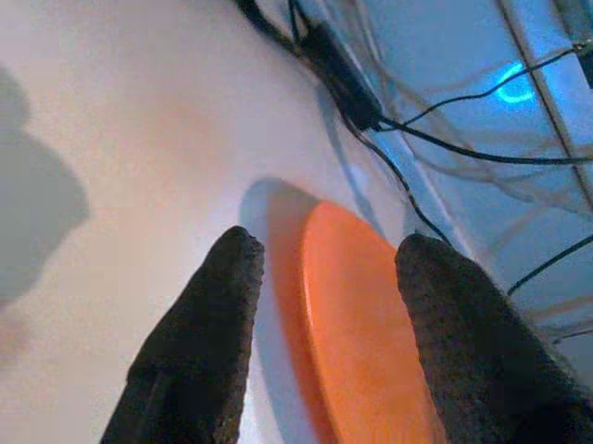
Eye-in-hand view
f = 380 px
Which of the spot at pixel (23, 412) and the spot at pixel (38, 36) is at the front, depth-wise?
Answer: The spot at pixel (23, 412).
How far is the spot at pixel (369, 196) from where the picture was taken?
Answer: 0.37m.
Say which is more distant from the camera: the spot at pixel (18, 287) or the spot at pixel (439, 315).
Answer: The spot at pixel (18, 287).
Estimate, in the real 3D scene, the distance from the spot at pixel (23, 412) to the spot at pixel (369, 196).
Answer: 0.31m.
Distance of the spot at pixel (63, 404) from the lens?
Answer: 0.10m.
Camera-to-spot at pixel (40, 356) range?
Answer: 0.10m.
